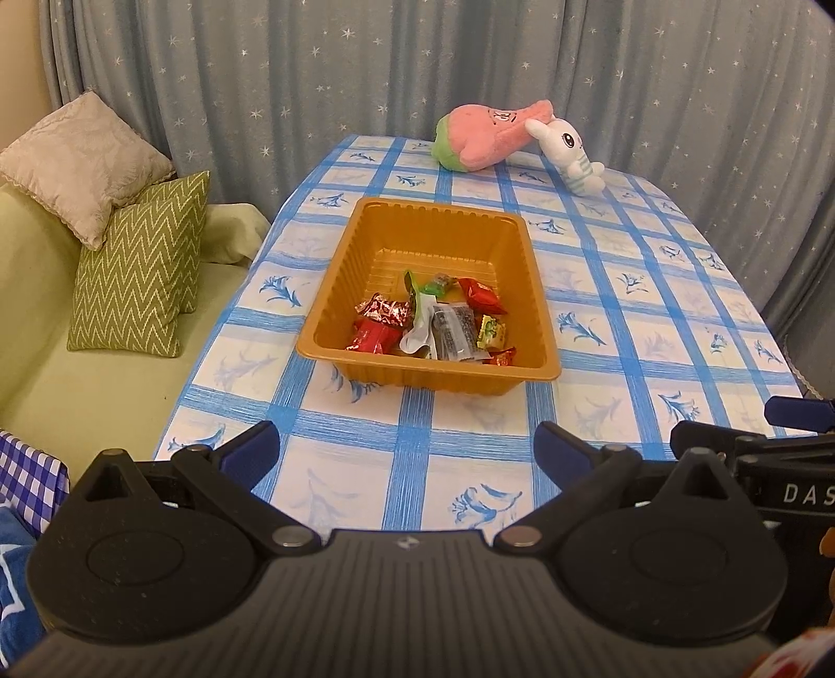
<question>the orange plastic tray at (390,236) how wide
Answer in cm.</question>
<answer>Looks like 21.4 centimetres.</answer>
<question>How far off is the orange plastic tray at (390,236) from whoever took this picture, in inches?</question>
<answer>I'd estimate 19.7 inches.</answer>
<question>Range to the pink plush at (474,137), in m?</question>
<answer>Estimated at 0.635 metres.</answer>
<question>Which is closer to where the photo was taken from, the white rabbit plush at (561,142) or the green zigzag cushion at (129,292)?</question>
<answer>The white rabbit plush is nearer.</answer>
